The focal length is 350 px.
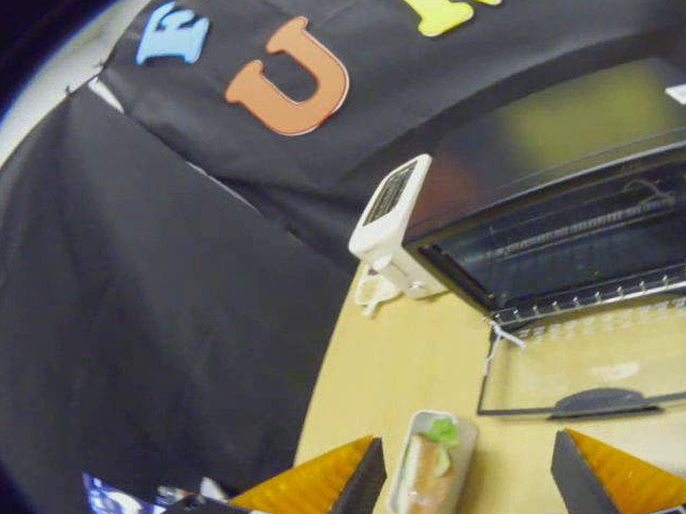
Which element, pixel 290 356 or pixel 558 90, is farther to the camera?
pixel 290 356

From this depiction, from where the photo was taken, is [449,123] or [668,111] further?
[449,123]

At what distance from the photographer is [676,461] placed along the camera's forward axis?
0.126 meters

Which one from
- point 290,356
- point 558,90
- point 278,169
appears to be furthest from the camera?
point 290,356

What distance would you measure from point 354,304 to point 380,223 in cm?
31.6

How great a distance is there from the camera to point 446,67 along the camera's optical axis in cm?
54.9

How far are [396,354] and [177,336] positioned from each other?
2.211 ft

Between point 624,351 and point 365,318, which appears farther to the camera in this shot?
point 365,318

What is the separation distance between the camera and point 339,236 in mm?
968

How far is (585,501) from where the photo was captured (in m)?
0.061

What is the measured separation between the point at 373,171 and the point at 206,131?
0.503 m

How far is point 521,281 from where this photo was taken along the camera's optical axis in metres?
0.368

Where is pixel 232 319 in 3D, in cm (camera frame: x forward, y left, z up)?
(95.2, 33.1, -18.6)

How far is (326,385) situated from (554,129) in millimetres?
601

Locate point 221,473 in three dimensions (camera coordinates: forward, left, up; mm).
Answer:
(854, 481, -734)

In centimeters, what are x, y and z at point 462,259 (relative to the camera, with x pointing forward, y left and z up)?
(34.3, -12.2, -0.2)

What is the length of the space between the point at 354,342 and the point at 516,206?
47.6 centimetres

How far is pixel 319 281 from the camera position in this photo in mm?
1073

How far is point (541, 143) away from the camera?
0.887 feet

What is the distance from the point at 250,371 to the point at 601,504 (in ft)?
3.348

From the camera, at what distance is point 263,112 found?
755 millimetres

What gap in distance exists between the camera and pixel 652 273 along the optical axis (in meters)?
0.233

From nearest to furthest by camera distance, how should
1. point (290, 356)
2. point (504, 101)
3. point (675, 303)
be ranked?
point (675, 303) → point (504, 101) → point (290, 356)
